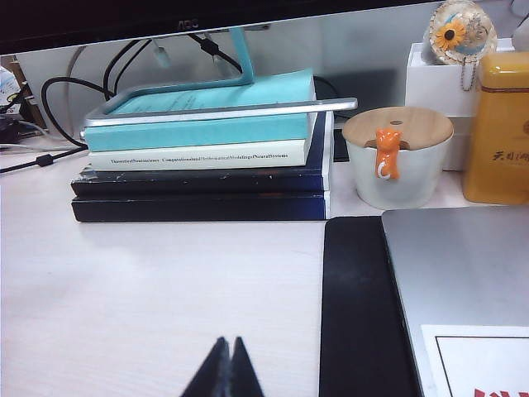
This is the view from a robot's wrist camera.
* **lens-to-white cup at (x=401, y=162) distance:** 35 centimeters.
* **end effector to the laptop at (x=463, y=285) axial:** 13 centimeters.
